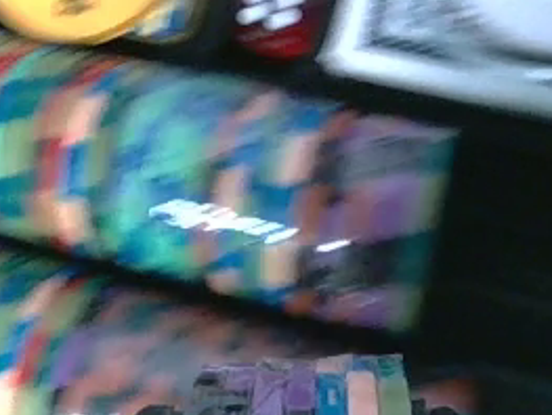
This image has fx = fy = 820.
Input: The spot at pixel (196, 294) vs the spot at pixel (292, 248): is the first one farther from the camera?
Output: yes
Input: Please tell me the depth of the spot at pixel (326, 254) as seen from the camera.
Output: 0.141 meters
Input: I want to know how far the spot at pixel (267, 330) is from the camera.
Output: 0.152 meters
Input: Give the depth of the spot at pixel (181, 233) relative to the camera.
Output: 0.148 meters
